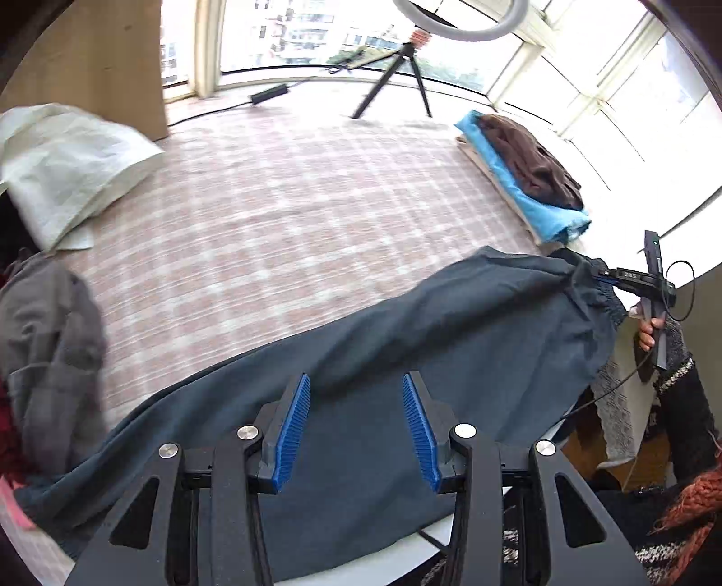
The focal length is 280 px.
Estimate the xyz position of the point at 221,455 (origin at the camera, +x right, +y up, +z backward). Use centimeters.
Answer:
(-3.8, -4.2, -6.3)

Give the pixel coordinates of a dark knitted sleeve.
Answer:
[681,405]

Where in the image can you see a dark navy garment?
(406, 342)

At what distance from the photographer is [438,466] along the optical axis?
65 mm

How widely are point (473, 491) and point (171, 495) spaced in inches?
2.92

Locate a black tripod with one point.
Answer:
(382,80)

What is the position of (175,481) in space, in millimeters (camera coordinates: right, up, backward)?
(-48, -46, -51)

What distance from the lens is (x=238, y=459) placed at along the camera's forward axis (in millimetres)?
63

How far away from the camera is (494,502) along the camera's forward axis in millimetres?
47

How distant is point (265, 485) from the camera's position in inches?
2.41

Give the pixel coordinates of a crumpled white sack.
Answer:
(67,166)

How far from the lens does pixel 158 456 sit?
5.8 centimetres

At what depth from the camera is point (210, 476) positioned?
6.1 cm

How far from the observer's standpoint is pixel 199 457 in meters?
0.066

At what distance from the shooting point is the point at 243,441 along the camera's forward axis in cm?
7.1

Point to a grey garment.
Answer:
(49,352)
